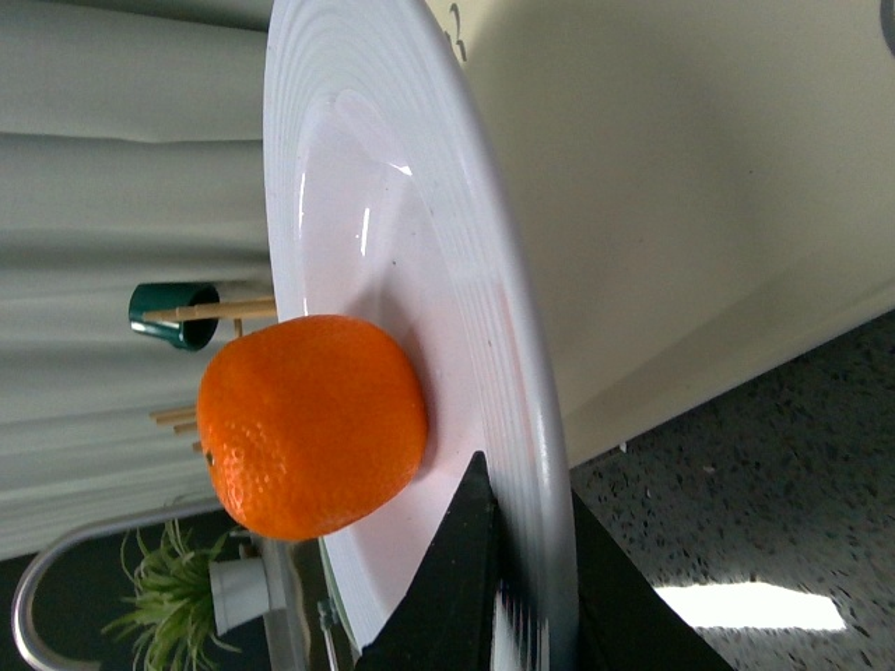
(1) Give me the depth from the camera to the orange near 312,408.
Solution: The depth is 0.146 metres.
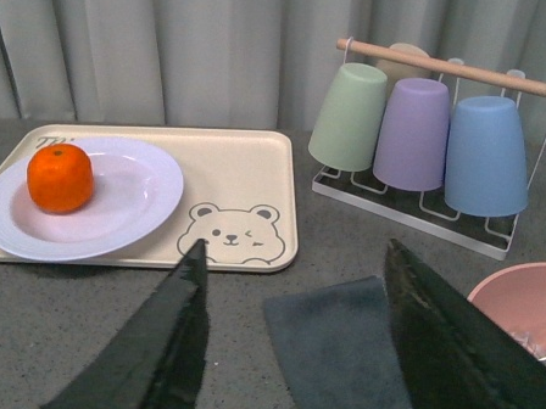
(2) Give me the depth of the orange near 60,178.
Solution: The depth is 0.529 metres.
